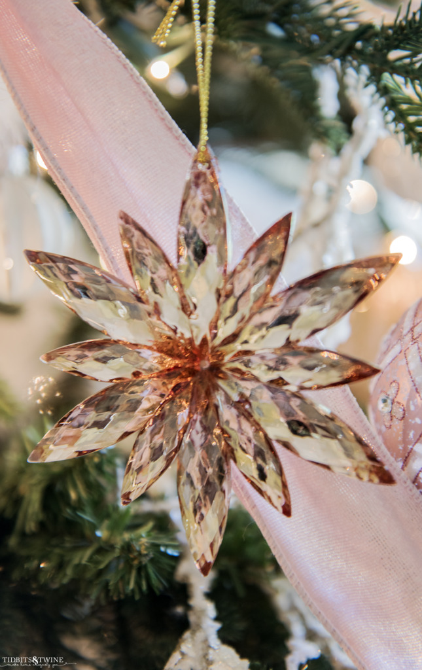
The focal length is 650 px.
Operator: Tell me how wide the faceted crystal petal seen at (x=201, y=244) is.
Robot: 13 millimeters.
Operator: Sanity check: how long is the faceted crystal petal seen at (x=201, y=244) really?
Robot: 53 millimeters.
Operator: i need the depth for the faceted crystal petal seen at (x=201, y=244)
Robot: 178 millimeters.
